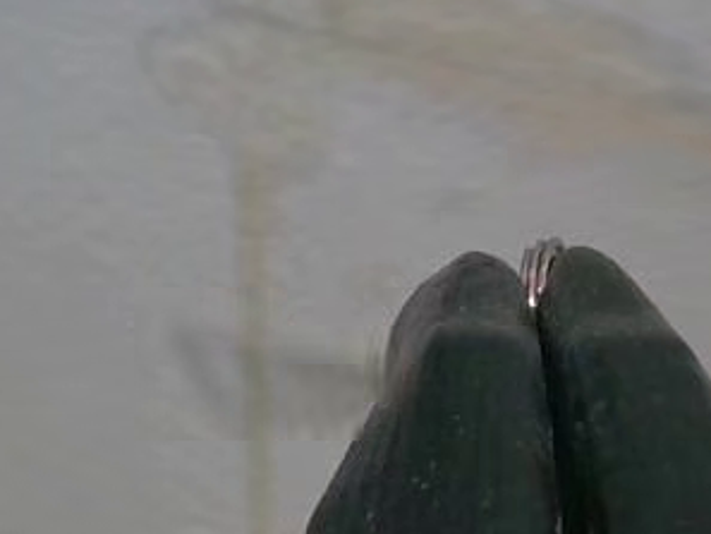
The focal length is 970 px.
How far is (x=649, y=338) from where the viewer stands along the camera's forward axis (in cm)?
7.5

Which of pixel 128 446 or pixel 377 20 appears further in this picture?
pixel 128 446

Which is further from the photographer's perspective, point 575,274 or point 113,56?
point 113,56

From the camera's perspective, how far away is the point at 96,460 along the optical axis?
0.365 metres

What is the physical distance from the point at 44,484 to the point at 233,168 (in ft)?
0.605

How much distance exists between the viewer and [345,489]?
0.068m

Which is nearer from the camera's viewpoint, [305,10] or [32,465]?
[305,10]

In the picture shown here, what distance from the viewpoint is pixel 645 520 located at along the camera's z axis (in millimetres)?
61

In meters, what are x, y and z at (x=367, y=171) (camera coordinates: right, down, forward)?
(0.003, -0.025, 0.248)

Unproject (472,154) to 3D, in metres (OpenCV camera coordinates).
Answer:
(0.028, -0.027, 0.231)

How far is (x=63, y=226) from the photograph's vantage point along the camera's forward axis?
0.314 metres

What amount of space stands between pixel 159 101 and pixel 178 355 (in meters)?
0.086

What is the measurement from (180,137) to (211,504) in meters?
0.137

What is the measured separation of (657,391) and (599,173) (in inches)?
6.09

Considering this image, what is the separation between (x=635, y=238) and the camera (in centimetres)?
22.0

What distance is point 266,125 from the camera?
0.842 ft

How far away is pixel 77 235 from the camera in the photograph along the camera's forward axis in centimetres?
31.4

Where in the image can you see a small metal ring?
(539, 257)
